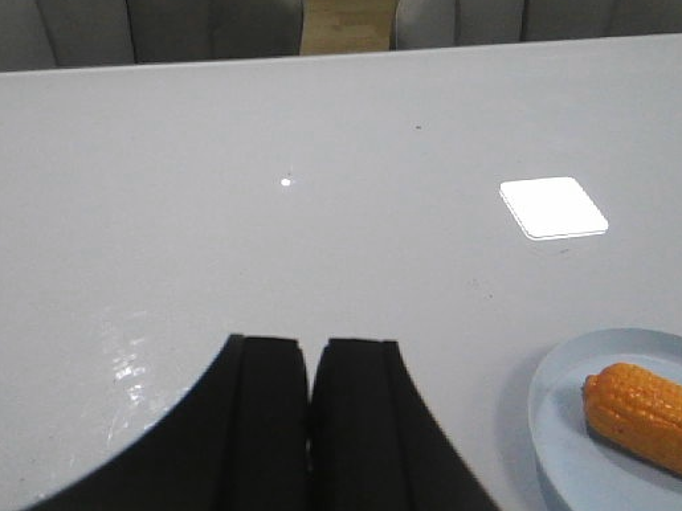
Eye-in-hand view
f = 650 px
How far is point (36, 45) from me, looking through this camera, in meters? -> 0.925 meters
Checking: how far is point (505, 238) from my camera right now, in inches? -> 22.7 inches
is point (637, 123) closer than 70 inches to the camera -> yes
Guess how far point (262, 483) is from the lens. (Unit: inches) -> 3.1 inches
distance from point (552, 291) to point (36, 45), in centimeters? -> 80.0 centimeters
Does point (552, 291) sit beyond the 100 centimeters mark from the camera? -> no
